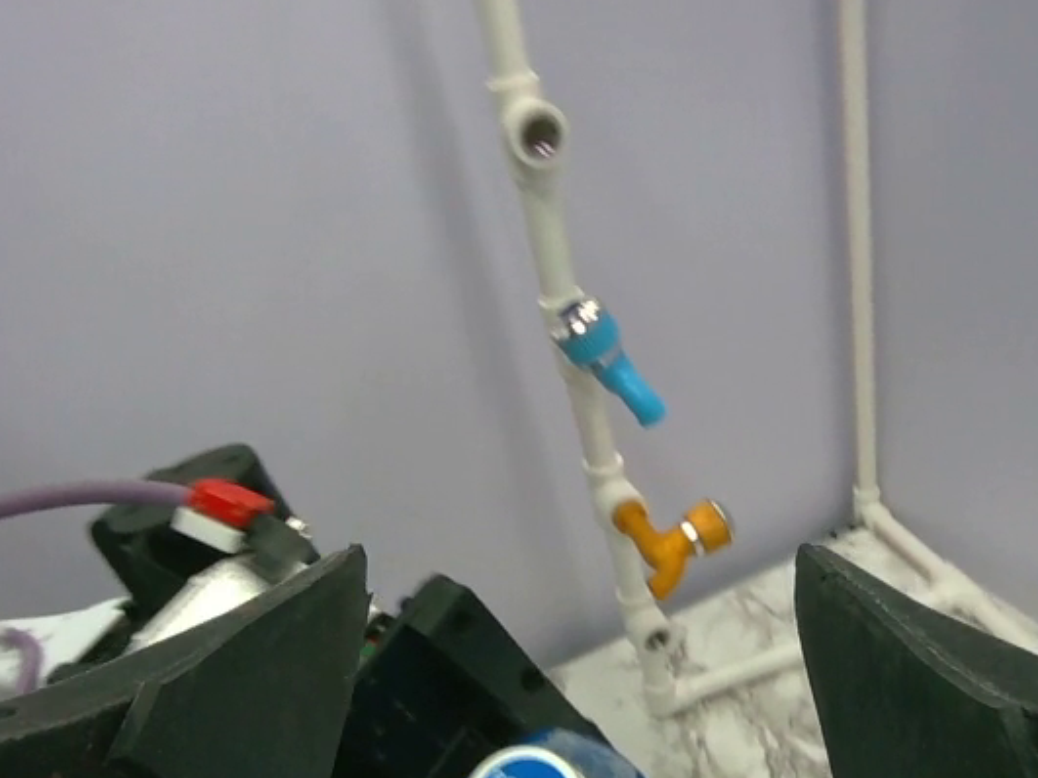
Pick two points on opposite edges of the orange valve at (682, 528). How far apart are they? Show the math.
True size ≈ 7.0 cm
Edge pixels: (640, 552), (720, 508)
Size in the image = √((720 - 640)² + (552 - 508)²) = 91 px
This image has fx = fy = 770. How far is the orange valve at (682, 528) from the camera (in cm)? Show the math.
Distance from the camera = focal length × true size / size in the image = 770 × 7.0 / 91 = 59.2 cm
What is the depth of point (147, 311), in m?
0.609
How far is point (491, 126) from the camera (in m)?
0.656
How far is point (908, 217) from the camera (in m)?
0.770
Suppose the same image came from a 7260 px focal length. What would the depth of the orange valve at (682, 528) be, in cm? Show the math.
Distance from the camera = focal length × true size / size in the image = 7260 × 7.0 / 91 = 558.5 cm
